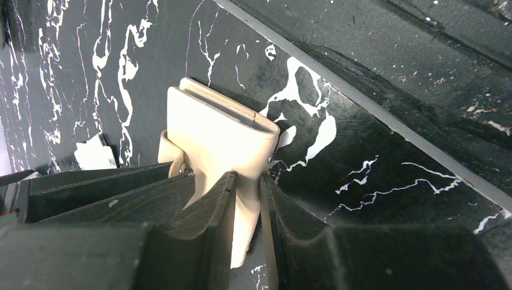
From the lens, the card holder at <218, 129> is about 14.2 cm away.
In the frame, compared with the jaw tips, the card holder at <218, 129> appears higher.
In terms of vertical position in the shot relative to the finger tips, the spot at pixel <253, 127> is further up.
